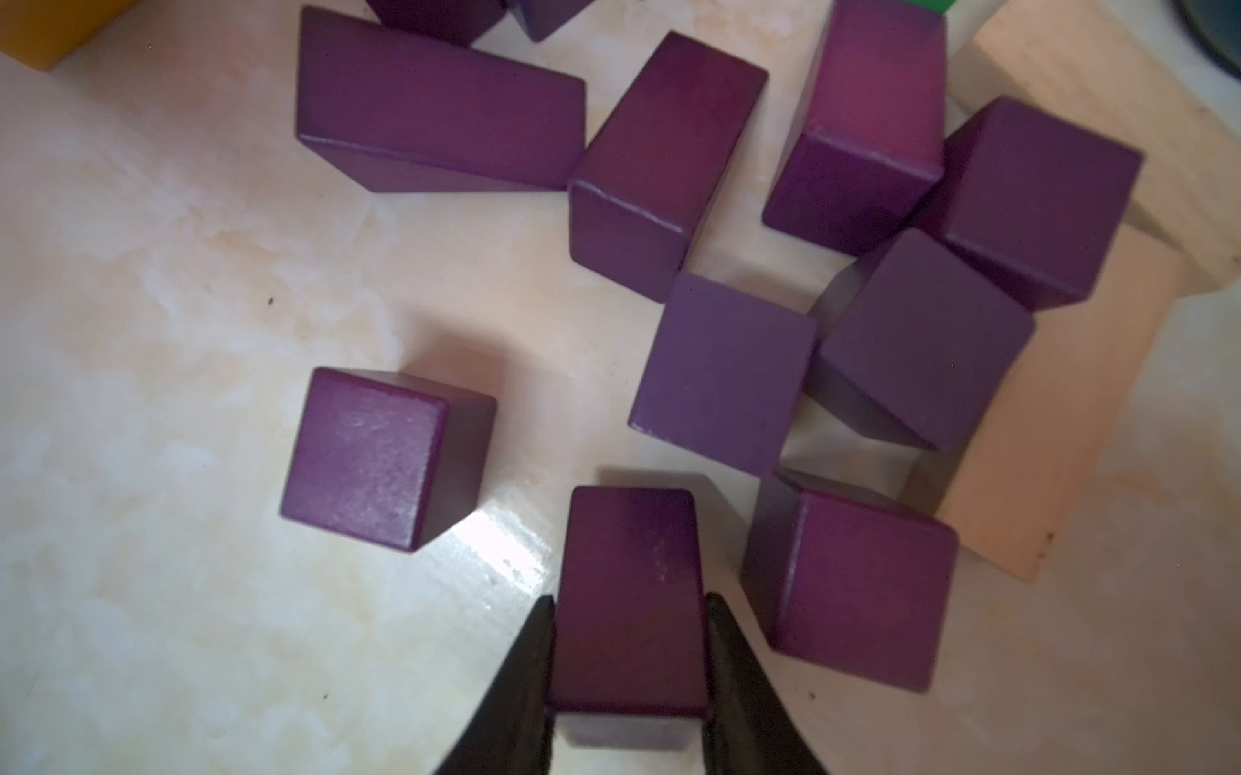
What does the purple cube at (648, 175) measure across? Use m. 0.029 m
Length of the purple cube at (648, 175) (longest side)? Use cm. 6.2 cm
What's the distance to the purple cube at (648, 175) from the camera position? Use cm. 9.6 cm
